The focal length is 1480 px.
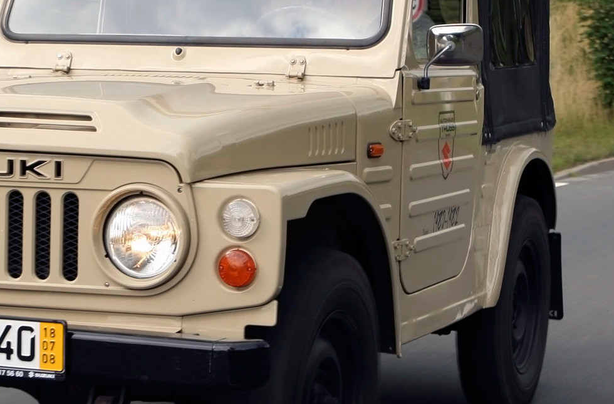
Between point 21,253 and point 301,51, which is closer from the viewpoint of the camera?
point 21,253

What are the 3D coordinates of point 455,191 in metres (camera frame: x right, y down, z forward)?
(0.54, -0.04, 5.53)

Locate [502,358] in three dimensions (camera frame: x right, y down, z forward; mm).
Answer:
(775, 624, 6002)

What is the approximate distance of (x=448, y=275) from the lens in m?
5.44

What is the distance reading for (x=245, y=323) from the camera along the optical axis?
3903mm

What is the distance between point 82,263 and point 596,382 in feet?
11.7

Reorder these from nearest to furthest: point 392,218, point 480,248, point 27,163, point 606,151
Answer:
point 27,163, point 392,218, point 480,248, point 606,151

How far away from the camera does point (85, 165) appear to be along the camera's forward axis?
3.95 m

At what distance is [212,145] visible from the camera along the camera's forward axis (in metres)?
3.99

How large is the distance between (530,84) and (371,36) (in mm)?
1703

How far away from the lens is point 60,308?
401 cm

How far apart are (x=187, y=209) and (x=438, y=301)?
1648mm

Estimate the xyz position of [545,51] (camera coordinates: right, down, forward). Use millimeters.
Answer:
(1093, -695, 6921)

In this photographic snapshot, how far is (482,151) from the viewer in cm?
585

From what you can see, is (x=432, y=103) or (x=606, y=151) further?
(x=606, y=151)

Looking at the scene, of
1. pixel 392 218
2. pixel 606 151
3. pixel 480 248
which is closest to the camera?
pixel 392 218

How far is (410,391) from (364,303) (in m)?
2.35

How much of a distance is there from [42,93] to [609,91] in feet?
58.8

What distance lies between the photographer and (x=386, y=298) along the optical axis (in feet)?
15.7

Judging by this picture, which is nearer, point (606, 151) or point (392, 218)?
point (392, 218)

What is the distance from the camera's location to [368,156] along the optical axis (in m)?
4.75

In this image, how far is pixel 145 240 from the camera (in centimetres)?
395

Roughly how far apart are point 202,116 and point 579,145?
1511 centimetres
